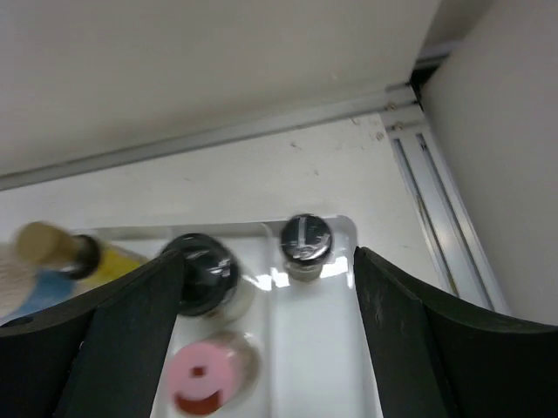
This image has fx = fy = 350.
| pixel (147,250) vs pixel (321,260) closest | Pixel (321,260). |
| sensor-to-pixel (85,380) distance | 7.4 centimeters. |
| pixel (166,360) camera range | 33.1 centimeters. |
